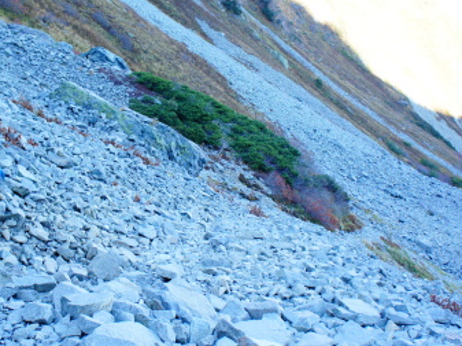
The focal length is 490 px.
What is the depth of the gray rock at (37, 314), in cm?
504.5
